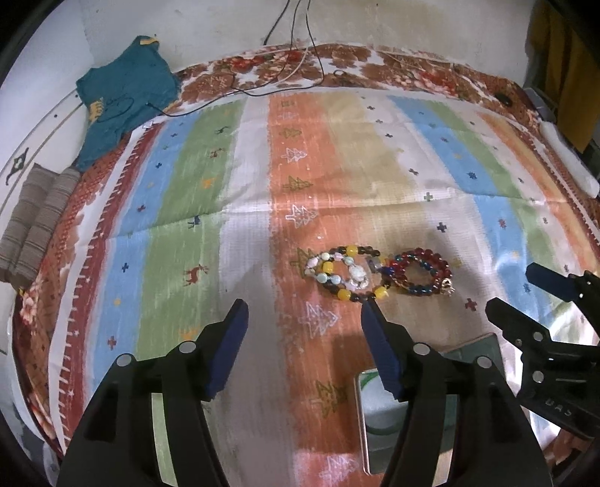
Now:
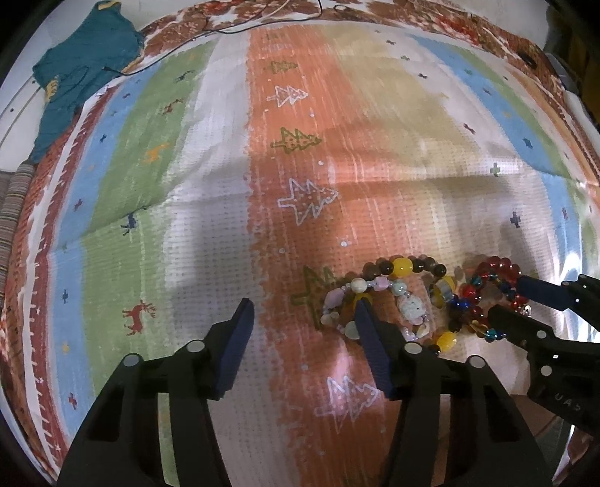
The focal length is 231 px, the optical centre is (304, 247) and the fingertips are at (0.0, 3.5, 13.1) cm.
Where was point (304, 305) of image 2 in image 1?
[296, 266]
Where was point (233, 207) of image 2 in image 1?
[261, 217]
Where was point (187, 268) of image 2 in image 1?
[233, 246]
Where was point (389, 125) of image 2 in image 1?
[354, 174]
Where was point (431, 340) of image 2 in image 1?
[371, 291]
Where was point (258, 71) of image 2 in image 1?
[275, 135]
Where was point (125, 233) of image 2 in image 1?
[190, 227]
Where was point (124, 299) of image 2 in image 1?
[186, 264]
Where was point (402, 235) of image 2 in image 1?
[354, 235]
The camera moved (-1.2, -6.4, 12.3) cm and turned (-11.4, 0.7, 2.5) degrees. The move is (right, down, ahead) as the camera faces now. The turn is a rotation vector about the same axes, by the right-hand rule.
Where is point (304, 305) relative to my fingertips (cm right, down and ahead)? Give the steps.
Match in image 1: (296, 266)
Lens distortion: small
Without the rotation = (296, 266) rotated by (11.4, -0.7, -2.5) degrees = (293, 220)
Parallax in y = 220 − 305 = -85 px
Pixels from centre = 220 − 247 = -27 px
Depth = (focal length × move down − pixels from centre × move ahead) ÷ parallax = (231 × (-6.4) − (-27) × 12.3) ÷ (-85) = (-1478.4 − (-332.1)) ÷ (-85) = -1146.3 ÷ (-85) = 13.5 cm
Right of the camera = (x − centre x) × depth ÷ focal length = (304 − 304) × 13.5 ÷ 231 = 0.0 cm
Down from the camera = (y − centre y) × depth ÷ focal length = (305 − 247) × 13.5 ÷ 231 = 3.4 cm
From the fingertips = (right, down, depth) − fingertips = (0.0, 3.4, 13.5) − (0.0, 3.5, 13.1) = (0.0, -0.1, 0.4) cm
Between the fingers? yes
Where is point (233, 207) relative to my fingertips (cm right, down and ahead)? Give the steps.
Match in image 1: (261, 217)
Lens distortion: small
Without the rotation = (261, 217) rotated by (11.4, -0.7, -2.5) degrees = (254, 170)
Parallax in y = 170 − 207 = -37 px
Pixels from centre = 170 − 247 = -77 px
Depth = (focal length × move down − pixels from centre × move ahead) ÷ parallax = (231 × (-6.4) − (-77) × 12.3) ÷ (-37) = (-1478.4 − (-947.1)) ÷ (-37) = -531.3 ÷ (-37) = 14.4 cm
Right of the camera ≈ -4.6 cm
Down from the camera ≈ -2.6 cm
From the fingertips = (right, down, depth) − fingertips = (-4.6, -2.6, 14.4) − (0.0, 3.5, 13.1) = (-4.6, -6.1, 1.3) cm
Between the fingers? no
